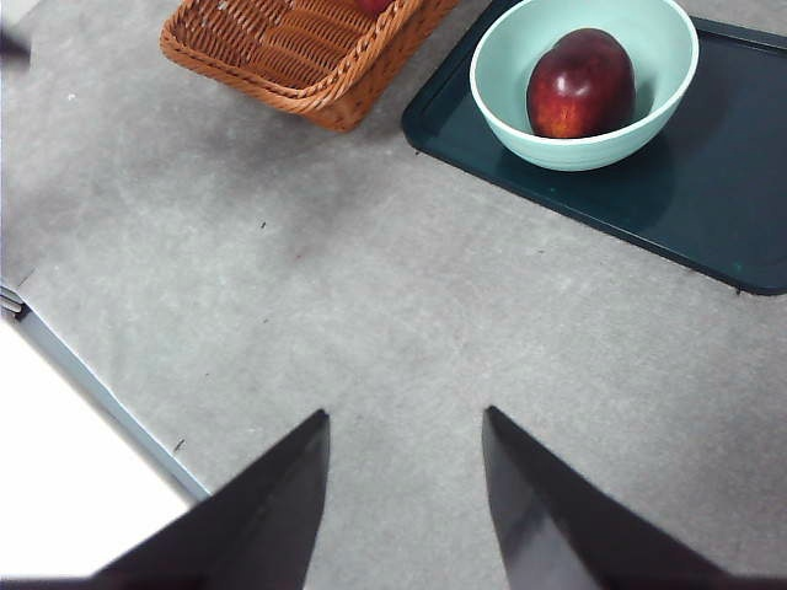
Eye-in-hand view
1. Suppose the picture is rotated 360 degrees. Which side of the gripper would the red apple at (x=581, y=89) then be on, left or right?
right
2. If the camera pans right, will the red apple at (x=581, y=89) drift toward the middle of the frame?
yes
